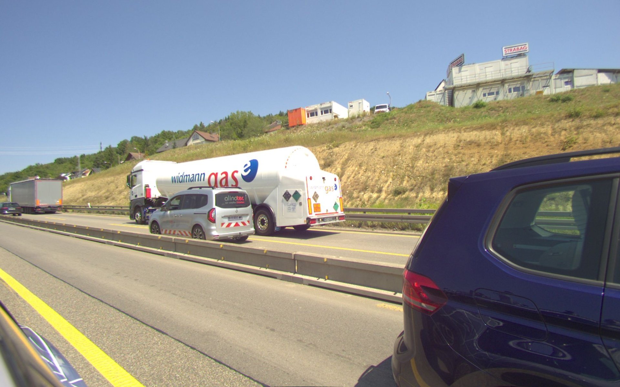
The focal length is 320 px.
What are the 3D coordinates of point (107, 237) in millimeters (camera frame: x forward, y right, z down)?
(10941, -6724, 1484)

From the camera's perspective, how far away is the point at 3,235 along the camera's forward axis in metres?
14.5

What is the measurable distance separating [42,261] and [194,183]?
7.77 metres

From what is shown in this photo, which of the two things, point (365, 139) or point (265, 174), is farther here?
point (365, 139)

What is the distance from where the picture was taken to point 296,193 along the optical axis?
11.3 meters

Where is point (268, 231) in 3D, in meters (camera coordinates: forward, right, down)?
(9.79, -1.10, 1.14)

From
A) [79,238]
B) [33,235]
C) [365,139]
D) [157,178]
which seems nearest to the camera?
[79,238]

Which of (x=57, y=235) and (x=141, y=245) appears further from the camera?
(x=57, y=235)

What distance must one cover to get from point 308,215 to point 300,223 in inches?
18.7

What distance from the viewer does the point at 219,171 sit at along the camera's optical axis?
14.2 meters

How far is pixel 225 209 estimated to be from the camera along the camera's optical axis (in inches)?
358

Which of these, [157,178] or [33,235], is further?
[157,178]

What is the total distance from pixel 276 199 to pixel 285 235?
138 centimetres

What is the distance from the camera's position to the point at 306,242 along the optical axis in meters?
10.4

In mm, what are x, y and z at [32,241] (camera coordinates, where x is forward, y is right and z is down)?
(12283, -10406, 1807)

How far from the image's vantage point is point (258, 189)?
41.1 feet

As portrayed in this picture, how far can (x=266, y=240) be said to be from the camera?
1101 centimetres

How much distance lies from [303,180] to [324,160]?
1636 millimetres

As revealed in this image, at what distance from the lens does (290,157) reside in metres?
11.7

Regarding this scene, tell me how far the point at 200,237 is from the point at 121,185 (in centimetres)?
4916

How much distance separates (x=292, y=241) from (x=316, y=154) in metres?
3.38

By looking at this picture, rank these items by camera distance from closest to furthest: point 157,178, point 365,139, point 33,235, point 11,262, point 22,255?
point 11,262 → point 22,255 → point 33,235 → point 157,178 → point 365,139

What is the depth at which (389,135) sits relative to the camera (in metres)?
25.6
